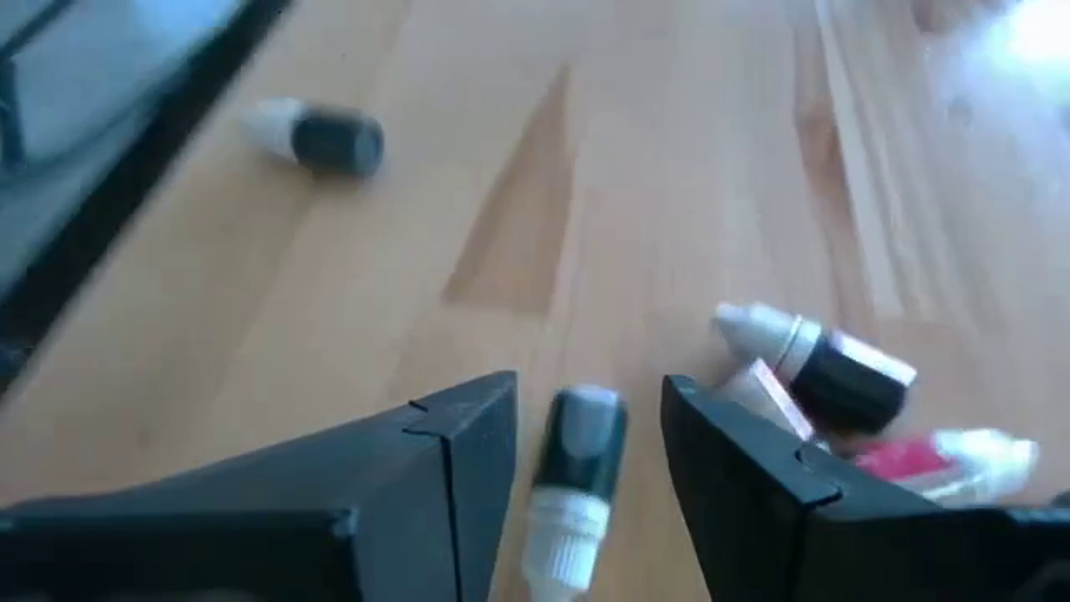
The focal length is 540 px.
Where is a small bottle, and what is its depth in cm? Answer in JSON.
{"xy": [570, 509], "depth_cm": 11.5}
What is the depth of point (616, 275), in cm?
16.8
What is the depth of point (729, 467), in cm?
7.5
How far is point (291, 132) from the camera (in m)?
0.178
